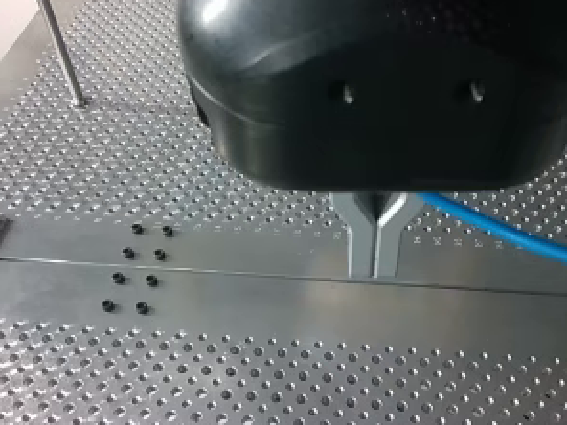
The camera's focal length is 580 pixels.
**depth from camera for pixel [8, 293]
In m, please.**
About 0.544 m

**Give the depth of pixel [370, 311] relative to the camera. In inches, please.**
About 20.2 in

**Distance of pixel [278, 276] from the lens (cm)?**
About 54.4 cm

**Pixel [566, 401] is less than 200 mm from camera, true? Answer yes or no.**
No

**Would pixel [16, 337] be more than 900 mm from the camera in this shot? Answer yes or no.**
No

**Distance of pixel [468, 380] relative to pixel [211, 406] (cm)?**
About 20.9 cm

